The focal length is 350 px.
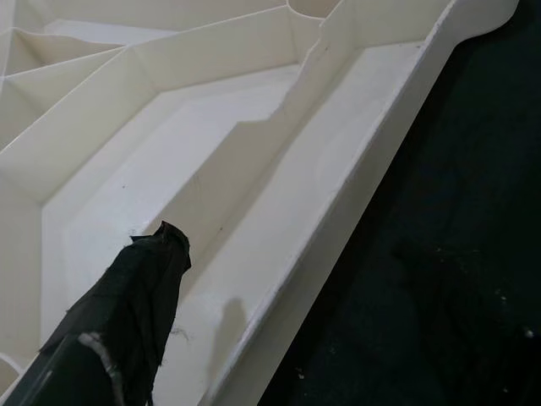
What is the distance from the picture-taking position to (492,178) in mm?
141

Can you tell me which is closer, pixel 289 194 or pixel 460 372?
pixel 460 372

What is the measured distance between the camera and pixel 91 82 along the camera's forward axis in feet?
0.76

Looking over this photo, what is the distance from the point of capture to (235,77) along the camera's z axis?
243 millimetres

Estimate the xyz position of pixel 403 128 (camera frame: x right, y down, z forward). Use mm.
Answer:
(54, -31, 144)

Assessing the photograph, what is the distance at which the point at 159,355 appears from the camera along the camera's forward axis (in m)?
0.08

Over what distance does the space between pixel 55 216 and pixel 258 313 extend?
0.592 ft

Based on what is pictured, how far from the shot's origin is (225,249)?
157mm

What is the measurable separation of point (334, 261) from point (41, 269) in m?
0.17

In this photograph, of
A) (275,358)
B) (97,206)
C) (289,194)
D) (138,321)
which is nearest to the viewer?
(138,321)

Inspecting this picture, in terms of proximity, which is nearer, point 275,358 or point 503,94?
point 275,358

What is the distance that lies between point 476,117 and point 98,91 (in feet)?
0.77

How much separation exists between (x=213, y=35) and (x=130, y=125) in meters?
0.09

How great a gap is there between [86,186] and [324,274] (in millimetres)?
182

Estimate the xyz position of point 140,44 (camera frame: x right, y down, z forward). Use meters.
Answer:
(-0.092, -0.108, 0.234)

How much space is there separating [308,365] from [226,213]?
0.07 m

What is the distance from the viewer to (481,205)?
0.438 ft

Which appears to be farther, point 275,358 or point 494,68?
point 494,68

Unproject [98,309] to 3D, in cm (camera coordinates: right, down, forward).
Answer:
(-3.1, 1.9, 6.0)

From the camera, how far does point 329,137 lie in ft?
0.57

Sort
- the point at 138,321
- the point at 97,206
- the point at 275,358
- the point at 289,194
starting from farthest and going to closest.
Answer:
the point at 97,206
the point at 289,194
the point at 275,358
the point at 138,321

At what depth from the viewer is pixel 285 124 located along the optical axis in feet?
0.59

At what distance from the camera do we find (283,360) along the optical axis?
0.12 metres
